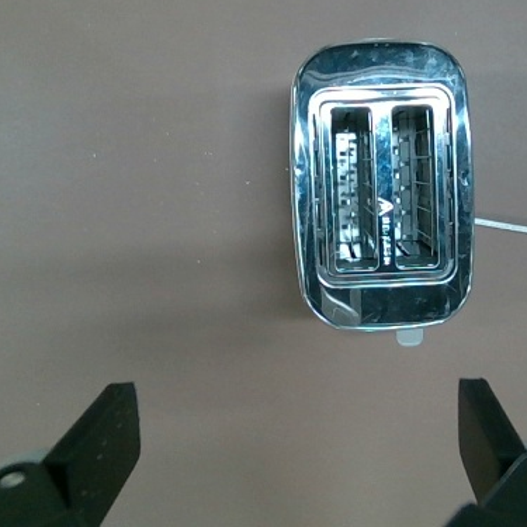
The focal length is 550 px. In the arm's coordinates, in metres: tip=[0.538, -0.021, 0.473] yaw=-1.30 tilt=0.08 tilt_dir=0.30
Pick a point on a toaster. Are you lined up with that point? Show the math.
Toaster: at (380, 191)
Going straight down, the gripper lands at: (320, 248)
Offset right in the picture ≈ 0.053 m
Offset up in the picture ≈ 0.048 m
Picture right, in the arm's axes = (cos(yaw), sin(yaw)) = (cos(-1.30), sin(-1.30)) = (0.267, -0.964)
Picture up, in the arm's axes = (-sin(yaw), cos(yaw)) = (0.964, 0.267)
Move = offset right × picture right + offset up × picture up = 0.053 × (0.267, -0.964) + 0.048 × (0.964, 0.267) = (0.060, -0.038) m
Goal = tip + move = (0.538, -0.021) + (0.060, -0.038) = (0.598, -0.059) m
Length of the move = √(0.060² + (-0.038)²) = 0.071 m
Lined up (within 0.02 m)? 0.071 ≥ 0.02, so no
